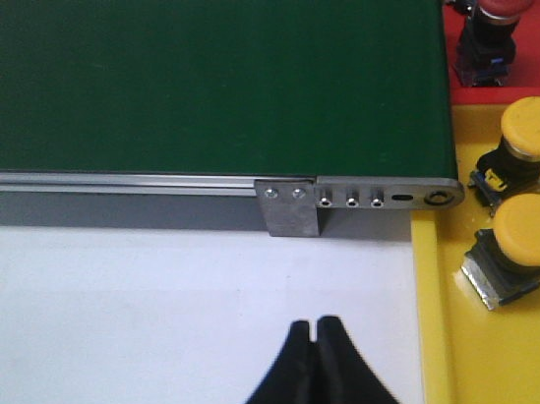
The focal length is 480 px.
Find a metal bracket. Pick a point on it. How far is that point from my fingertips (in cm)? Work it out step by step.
Where the fingertips would meet: pixel (324, 357), depth ≈ 11.7 cm
Metal bracket: pixel (287, 201), depth ≈ 28.1 cm
Ahead = object depth - fingertip depth = 28.1 - 11.7 = 16.4 cm
Right of the fingertips ≈ -1.7 cm
Down from the fingertips ≈ -4.6 cm
Distance = √(ahead² + right² + down²) = √(16.4² + (-1.7)² + (-4.6)²) = 17.1 cm
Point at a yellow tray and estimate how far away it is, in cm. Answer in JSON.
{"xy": [523, 398], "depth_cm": 27.3}
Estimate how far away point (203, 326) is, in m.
0.302
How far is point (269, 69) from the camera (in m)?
0.301
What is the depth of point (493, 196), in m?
0.304
